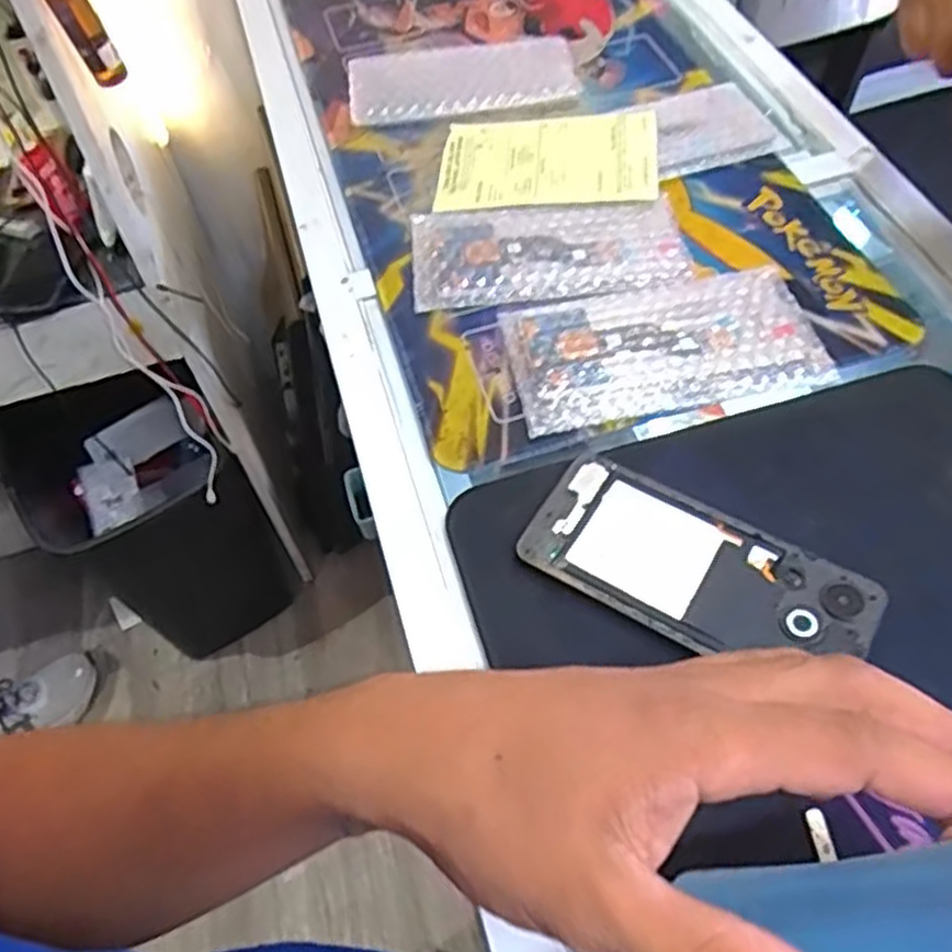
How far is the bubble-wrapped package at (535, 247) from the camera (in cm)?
52.1
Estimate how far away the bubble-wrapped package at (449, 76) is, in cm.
64.0
